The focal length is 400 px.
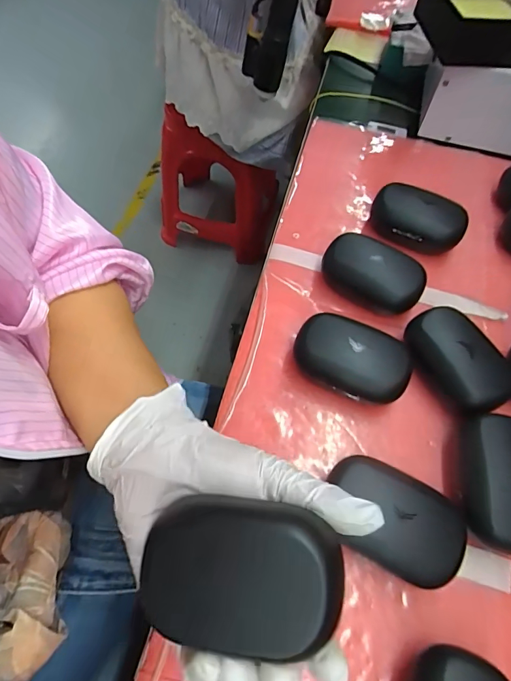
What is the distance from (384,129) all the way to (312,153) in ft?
0.33

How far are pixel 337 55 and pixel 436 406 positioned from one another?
522 millimetres

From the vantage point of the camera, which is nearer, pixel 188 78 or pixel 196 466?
pixel 196 466

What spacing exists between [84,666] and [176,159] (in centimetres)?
112.6

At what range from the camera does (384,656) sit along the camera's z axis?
0.23 meters

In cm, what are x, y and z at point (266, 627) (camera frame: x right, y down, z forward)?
(0.4, 10.9, 15.3)

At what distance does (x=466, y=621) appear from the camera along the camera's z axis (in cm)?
24.3

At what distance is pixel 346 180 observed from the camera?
432 mm

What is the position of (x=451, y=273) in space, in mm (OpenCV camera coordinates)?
(184, -63, 379)

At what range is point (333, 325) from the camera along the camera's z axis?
0.985 ft

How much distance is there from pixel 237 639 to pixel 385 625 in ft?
0.43

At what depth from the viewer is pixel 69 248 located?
0.875ft

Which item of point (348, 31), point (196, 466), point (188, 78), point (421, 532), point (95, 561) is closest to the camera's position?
point (196, 466)

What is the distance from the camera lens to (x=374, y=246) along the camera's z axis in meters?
0.34

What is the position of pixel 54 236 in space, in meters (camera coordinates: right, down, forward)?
(-0.126, -0.065, 0.252)

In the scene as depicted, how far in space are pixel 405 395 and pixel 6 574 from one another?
0.880 feet

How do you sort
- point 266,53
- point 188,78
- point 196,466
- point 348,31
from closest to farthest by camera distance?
point 196,466 → point 266,53 → point 348,31 → point 188,78

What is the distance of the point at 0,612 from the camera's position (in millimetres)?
188

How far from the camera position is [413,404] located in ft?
1.00

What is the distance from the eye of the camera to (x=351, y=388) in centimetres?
29.2

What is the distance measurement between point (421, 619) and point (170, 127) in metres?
1.14

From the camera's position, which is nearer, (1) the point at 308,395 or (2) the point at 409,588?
(2) the point at 409,588

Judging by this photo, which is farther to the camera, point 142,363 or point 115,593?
point 115,593
